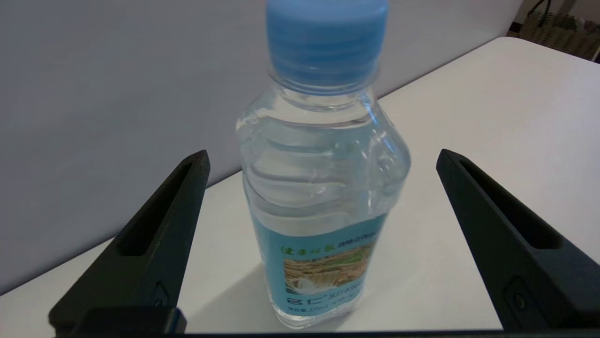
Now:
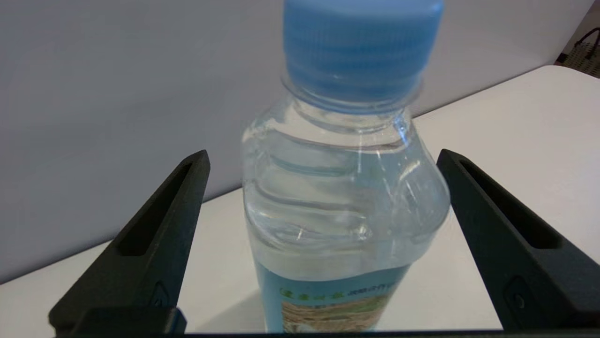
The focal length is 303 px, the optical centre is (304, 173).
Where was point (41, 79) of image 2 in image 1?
[34, 90]
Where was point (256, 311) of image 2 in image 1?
[259, 284]
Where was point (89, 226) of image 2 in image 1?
[89, 226]
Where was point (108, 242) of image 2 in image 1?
[111, 239]
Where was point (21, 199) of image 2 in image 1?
[24, 206]
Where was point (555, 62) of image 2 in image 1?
[507, 33]
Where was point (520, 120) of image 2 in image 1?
[479, 90]
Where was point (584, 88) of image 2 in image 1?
[534, 56]
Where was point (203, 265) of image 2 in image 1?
[203, 250]
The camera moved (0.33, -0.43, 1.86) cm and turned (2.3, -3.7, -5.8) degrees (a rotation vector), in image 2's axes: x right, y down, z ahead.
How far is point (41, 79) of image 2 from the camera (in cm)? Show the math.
In image 1: (34, 90)
Lens distortion: small
Corrected for the turn = (34, 90) rotated by (-2.3, 3.7, 5.8) degrees = (78, 83)
Parallax in x = 78 - 41 = 37 px
Pixels from centre = 78 - 304 = -226 px
Depth = (focal length * move right - pixels from centre * move ahead) / parallax = (303 * 0.33 - (-226) * 1.86) / 37 = (99.99 - (-420.36)) / 37 = 520.35 / 37 = 14.1 cm
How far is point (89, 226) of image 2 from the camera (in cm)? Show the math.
In image 1: (89, 226)
Lens distortion: small
Corrected for the turn = (89, 226) rotated by (-2.3, 3.7, 5.8) degrees = (111, 216)
Parallax in x = 111 - 89 = 22 px
Pixels from centre = 111 - 304 = -193 px
Depth = (focal length * move right - pixels from centre * move ahead) / parallax = (303 * 0.33 - (-193) * 1.86) / 22 = (99.99 - (-358.98)) / 22 = 458.97 / 22 = 20.9 cm
